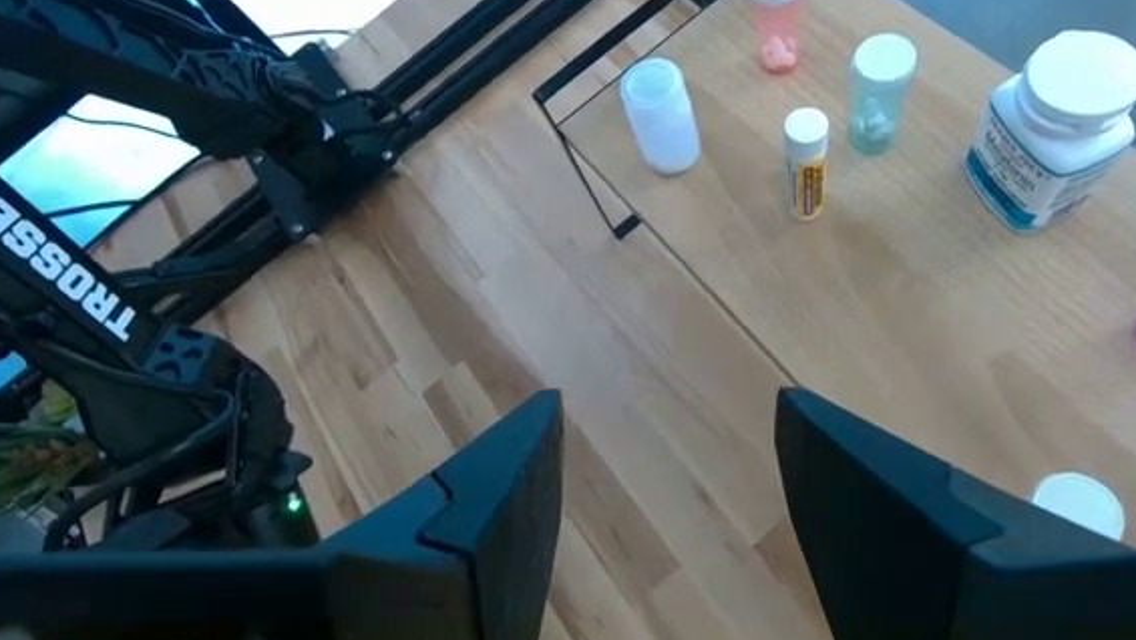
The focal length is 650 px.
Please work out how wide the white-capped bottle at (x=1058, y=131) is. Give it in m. 0.052 m.
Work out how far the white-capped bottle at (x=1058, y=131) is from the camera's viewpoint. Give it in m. 0.250 m.
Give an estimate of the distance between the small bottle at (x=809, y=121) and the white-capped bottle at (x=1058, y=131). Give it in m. 0.094 m.
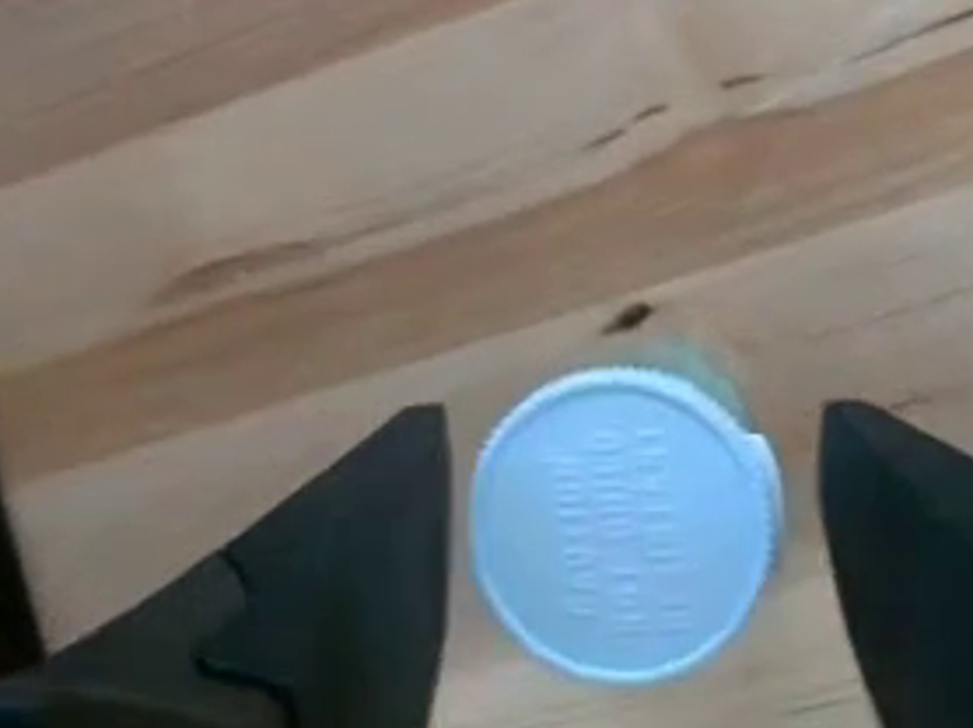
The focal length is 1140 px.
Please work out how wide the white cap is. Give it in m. 0.027 m.
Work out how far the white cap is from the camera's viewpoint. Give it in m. 0.099 m.
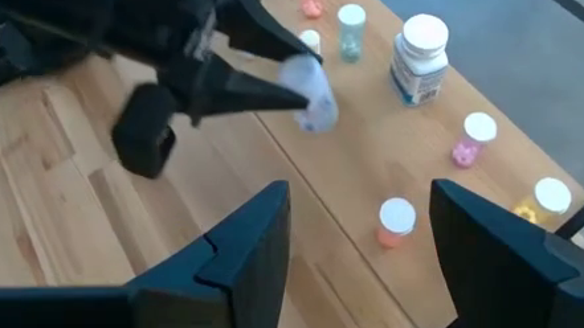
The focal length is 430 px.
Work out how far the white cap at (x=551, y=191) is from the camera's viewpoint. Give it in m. 0.323 m.
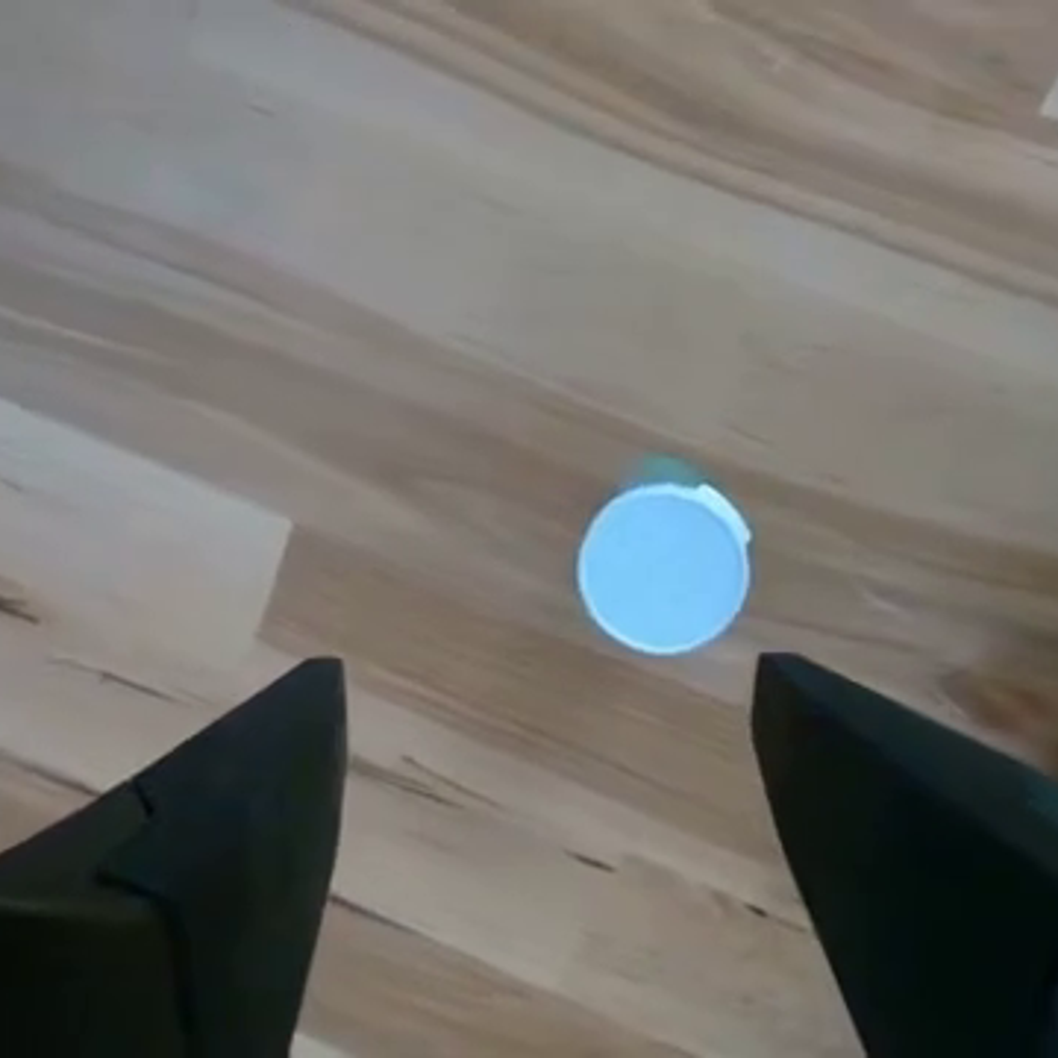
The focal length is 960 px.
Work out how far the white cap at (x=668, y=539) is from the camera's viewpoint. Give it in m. 0.147 m.
